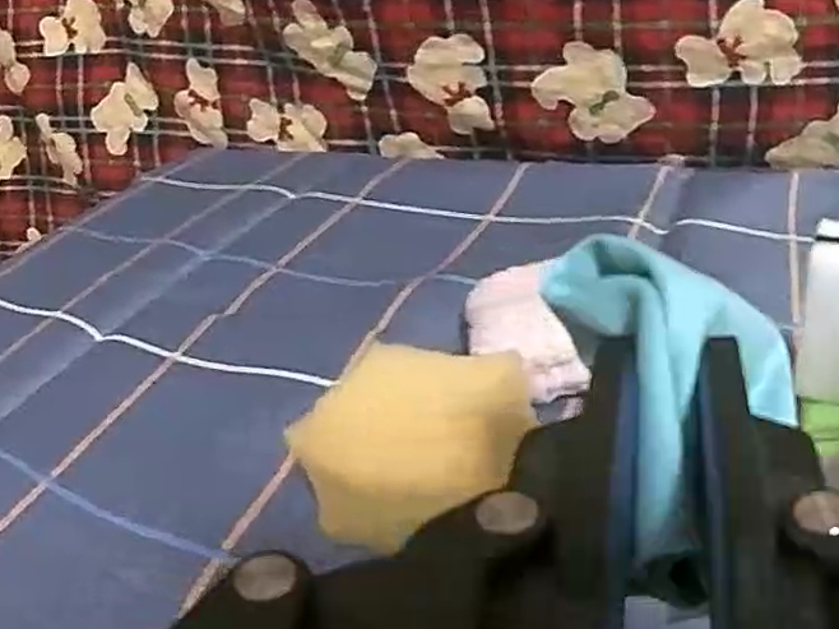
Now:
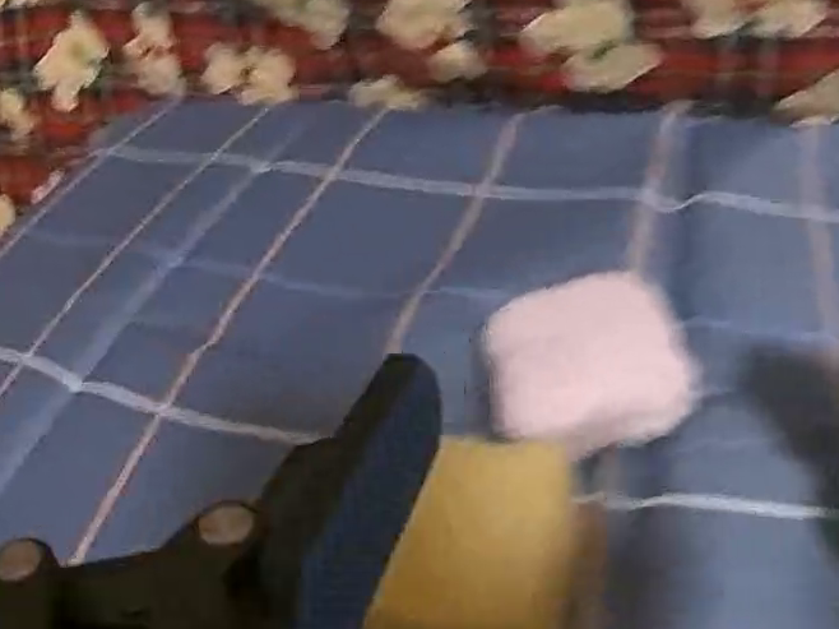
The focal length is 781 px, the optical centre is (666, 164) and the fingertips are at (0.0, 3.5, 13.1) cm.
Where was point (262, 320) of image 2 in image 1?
[275, 299]
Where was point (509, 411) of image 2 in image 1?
[481, 348]
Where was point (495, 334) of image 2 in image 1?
[477, 295]
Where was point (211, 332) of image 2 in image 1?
[229, 305]
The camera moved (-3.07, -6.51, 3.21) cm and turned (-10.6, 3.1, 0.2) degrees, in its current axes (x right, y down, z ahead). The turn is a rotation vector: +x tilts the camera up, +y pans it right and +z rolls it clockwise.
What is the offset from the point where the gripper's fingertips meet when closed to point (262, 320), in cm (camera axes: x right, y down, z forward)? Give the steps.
Same point in image 1: (275, 299)
Lens distortion: noticeable, but triangulation still works here
Corrected for the turn = (275, 299) rotated by (10.6, -3.1, -0.2) degrees = (227, 156)
Disparity in y = 156 - 320 = -164 px
Pixels from centre = 156 - 164 = -8 px
Depth = (focal length * move down - pixels from centre * move ahead) / disparity = (781 * (-6.51) - (-8) * 3.21) / (-164) = (-5084.31 - (-25.68)) / (-164) = -5058.63 / (-164) = 30.8 cm
Right of the camera: about -17.9 cm
Down from the camera: about 6.9 cm
Offset = (right, down, depth) - fingertips = (-17.9, 6.9, 30.8) - (0.0, 3.5, 13.1) = (-17.9, 3.4, 17.7) cm
Would the fingertips close on that exact spot? no
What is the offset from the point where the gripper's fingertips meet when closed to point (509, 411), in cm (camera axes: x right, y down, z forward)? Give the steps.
Same point in image 1: (481, 348)
Lens distortion: small
Corrected for the turn = (481, 348) rotated by (10.6, -3.1, -0.2) degrees = (441, 202)
Disparity in y = 202 - 411 = -209 px
Pixels from centre = 202 - 164 = 38 px
Depth = (focal length * move down - pixels from centre * move ahead) / disparity = (781 * (-6.51) - 38 * 3.21) / (-209) = (-5084.31 - 121.98) / (-209) = -5206.29 / (-209) = 24.9 cm
Right of the camera: about -5.3 cm
Down from the camera: about 8.3 cm
Offset = (right, down, depth) - fingertips = (-5.3, 8.3, 24.9) - (0.0, 3.5, 13.1) = (-5.3, 4.8, 11.8) cm
Would the fingertips close on that exact spot? no
